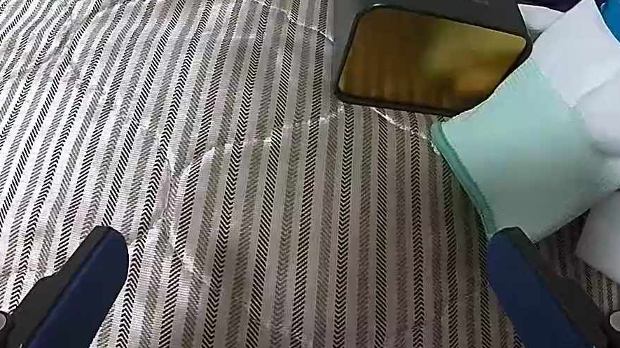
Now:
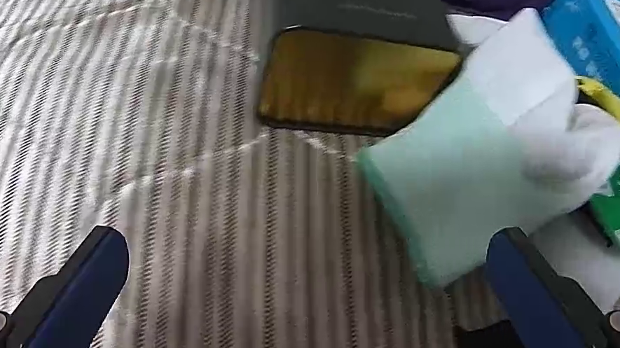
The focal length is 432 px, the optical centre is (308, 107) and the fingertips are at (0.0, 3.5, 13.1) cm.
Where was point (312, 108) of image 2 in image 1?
[387, 86]
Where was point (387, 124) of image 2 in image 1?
[458, 103]
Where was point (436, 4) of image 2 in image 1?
out of view
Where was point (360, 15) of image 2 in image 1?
out of view
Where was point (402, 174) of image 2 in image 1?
[474, 150]
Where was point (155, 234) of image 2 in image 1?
[235, 198]
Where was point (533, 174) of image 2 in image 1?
[596, 149]
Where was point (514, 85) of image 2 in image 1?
[578, 67]
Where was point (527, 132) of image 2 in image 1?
[590, 111]
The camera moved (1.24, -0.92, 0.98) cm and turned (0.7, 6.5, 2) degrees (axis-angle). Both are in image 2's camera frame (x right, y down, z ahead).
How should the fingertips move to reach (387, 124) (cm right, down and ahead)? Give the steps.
In image 1: (458, 103)
Lens distortion: small
Corrected for the turn = (458, 103) rotated by (-0.7, -6.5, -2) degrees = (405, 104)
Parallax in y = 104 - 124 = -20 px
Pixels from centre = 104 - 107 = -3 px
Depth = (focal length * move down - pixels from centre * move ahead) / parallax = (432 * (-0.92) - (-3) * 0.98) / (-20) = (-397.44 - (-2.94)) / (-20) = -394.5 / (-20) = 19.7 cm
Right of the camera = (x - centre x) * depth / focal length = (387 - 308) * 19.7 / 432 = 3.6 cm
Down from the camera = (y - centre y) * depth / focal length = (124 - 107) * 19.7 / 432 = 0.8 cm
From the fingertips = (right, down, depth) - fingertips = (3.6, 0.8, 19.7) - (0.0, 3.5, 13.1) = (3.6, -2.7, 6.6) cm
Between the fingers? no
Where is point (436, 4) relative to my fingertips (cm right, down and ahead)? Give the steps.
In image 1: out of view, so can't triangulate
Depth by eye ~ 17.9 cm
Right of the camera ~ 5.6 cm
Down from the camera ~ -4.5 cm
From the fingertips = (right, down, depth) - fingertips = (5.6, -4.5, 17.9) - (0.0, 3.5, 13.1) = (5.6, -8.0, 4.8) cm
Between the fingers? no
